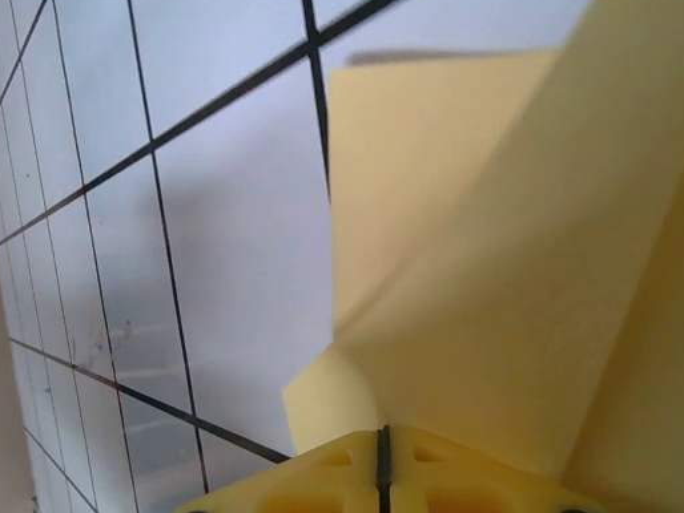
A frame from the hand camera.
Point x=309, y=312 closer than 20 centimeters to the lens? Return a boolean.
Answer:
true
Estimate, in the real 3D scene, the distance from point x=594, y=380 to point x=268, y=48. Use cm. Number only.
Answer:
10.1
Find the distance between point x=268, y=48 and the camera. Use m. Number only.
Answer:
0.125
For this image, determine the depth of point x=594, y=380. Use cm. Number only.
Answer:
6.4
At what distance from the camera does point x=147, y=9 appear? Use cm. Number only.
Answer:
17.8
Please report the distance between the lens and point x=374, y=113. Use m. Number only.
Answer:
0.097
